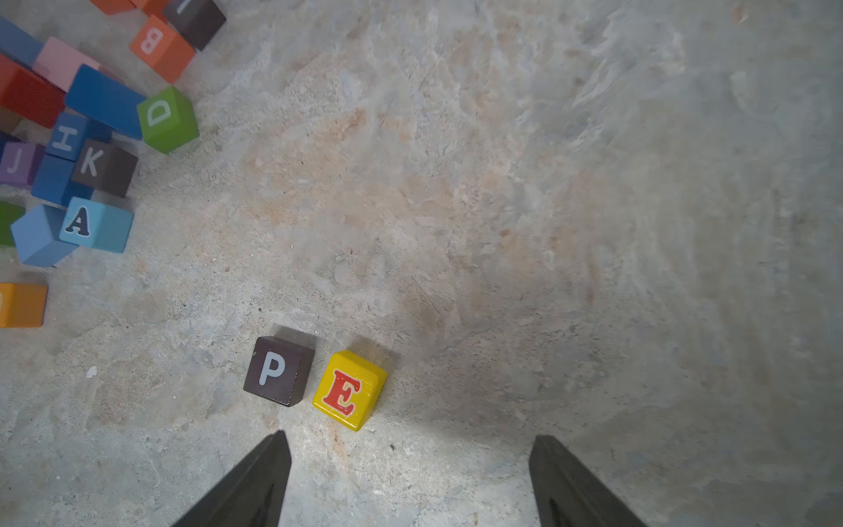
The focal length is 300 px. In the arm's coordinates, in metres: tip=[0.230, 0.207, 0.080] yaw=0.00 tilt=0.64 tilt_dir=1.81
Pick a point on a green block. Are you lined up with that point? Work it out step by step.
Green block: pixel (165, 112)
Spot straight below the gripper: (434, 396)
Gap right in the picture ≈ -0.183 m
Gap up in the picture ≈ 0.174 m
Picture right, in the arm's axes = (cos(yaw), sin(yaw)) = (cos(0.00), sin(0.00)) = (1.000, 0.000)
Picture up, in the arm's axes = (-sin(yaw), cos(yaw)) = (0.000, 1.000)
Move = gap right × picture right + gap up × picture up = -0.183 × (1.000, 0.000) + 0.174 × (0.000, 1.000) = (-0.183, 0.174) m
New position = tip + move = (0.230, 0.207) + (-0.183, 0.174) = (0.047, 0.381) m
Distance to move = √((-0.183)² + 0.174²) = 0.253 m
Lined up (within 0.02 m)? 0.253 ≥ 0.02, so no
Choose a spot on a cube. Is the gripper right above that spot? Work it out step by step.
Cube: pixel (98, 224)
Spot straight below the gripper: (434, 396)
Gap right in the picture ≈ -0.223 m
Gap up in the picture ≈ 0.100 m
Picture right, in the arm's axes = (cos(yaw), sin(yaw)) = (cos(0.00), sin(0.00)) = (1.000, 0.000)
Picture up, in the arm's axes = (-sin(yaw), cos(yaw)) = (0.000, 1.000)
Move = gap right × picture right + gap up × picture up = -0.223 × (1.000, 0.000) + 0.100 × (0.000, 1.000) = (-0.223, 0.100) m
New position = tip + move = (0.230, 0.207) + (-0.223, 0.100) = (0.007, 0.307) m
Distance to move = √((-0.223)² + 0.100²) = 0.244 m
Lined up (within 0.02 m)? 0.244 ≥ 0.02, so no
